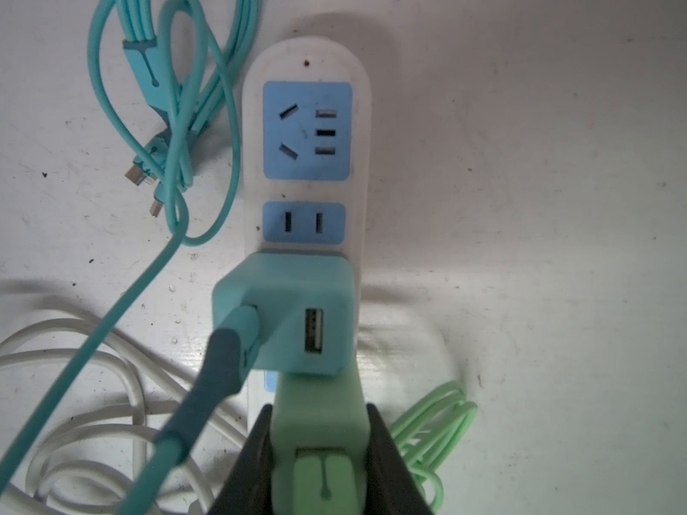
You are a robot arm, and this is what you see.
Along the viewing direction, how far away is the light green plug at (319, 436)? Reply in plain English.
Approximately 2.9 inches.

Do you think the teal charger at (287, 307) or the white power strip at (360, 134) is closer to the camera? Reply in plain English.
The teal charger, by the look of it.

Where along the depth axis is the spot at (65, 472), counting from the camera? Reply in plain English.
About 5.4 inches.

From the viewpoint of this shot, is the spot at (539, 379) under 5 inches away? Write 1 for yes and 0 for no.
0

